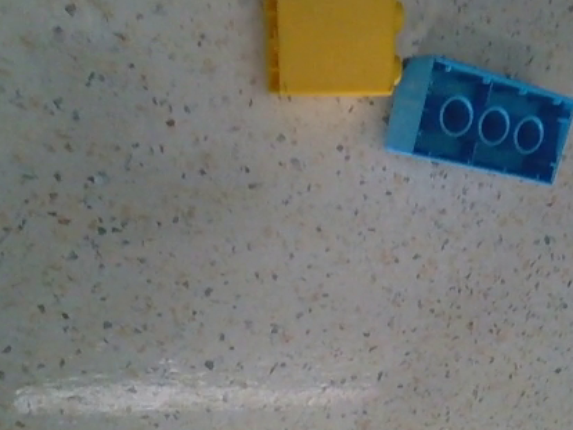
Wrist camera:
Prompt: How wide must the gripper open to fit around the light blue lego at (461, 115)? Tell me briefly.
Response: The real-world width of the light blue lego at (461, 115) is close to 3.1 cm.

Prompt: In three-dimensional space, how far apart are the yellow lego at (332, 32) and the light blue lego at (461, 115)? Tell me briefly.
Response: From the yellow lego at (332, 32) to the light blue lego at (461, 115) it is 5.1 cm.

